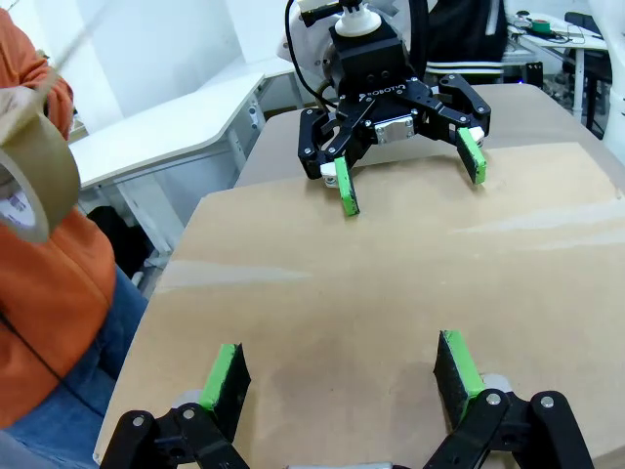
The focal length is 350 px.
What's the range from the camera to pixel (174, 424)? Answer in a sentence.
Pixel (174, 424) is at a depth of 10.0 cm.
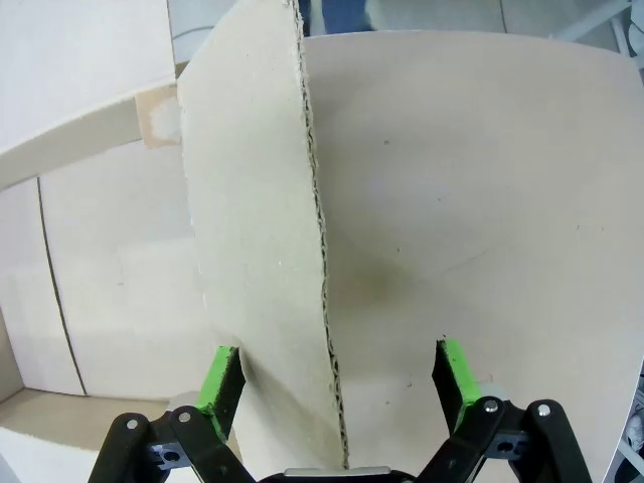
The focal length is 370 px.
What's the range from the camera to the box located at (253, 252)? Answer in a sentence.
The box located at (253, 252) is at a depth of 12.1 cm.
